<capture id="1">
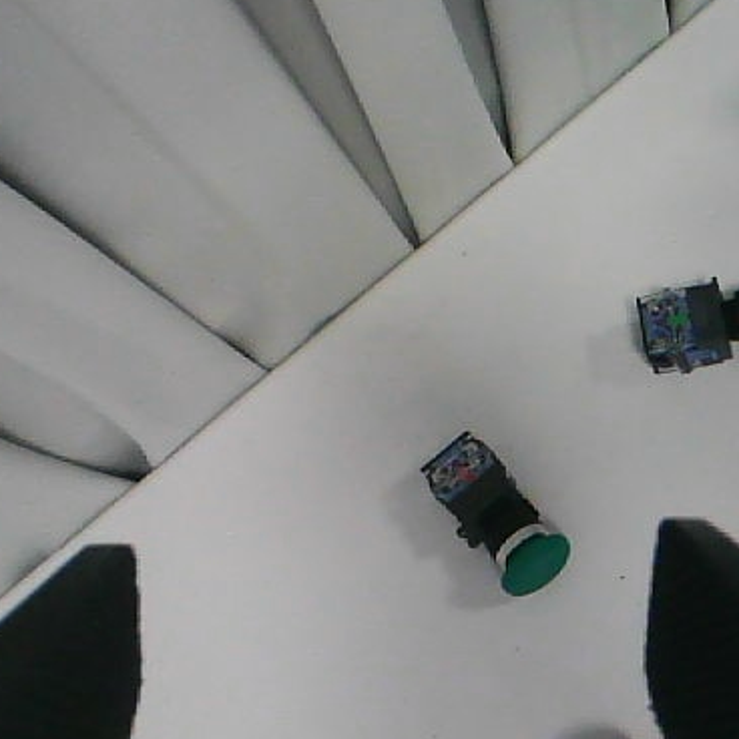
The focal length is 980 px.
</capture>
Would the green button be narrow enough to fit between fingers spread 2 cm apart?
No.
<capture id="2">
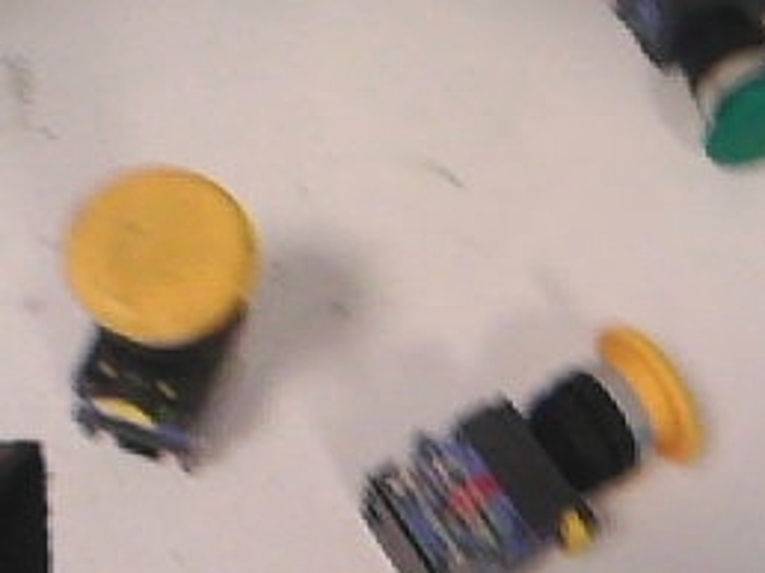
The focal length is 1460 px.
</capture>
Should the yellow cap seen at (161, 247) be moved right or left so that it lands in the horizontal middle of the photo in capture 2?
right
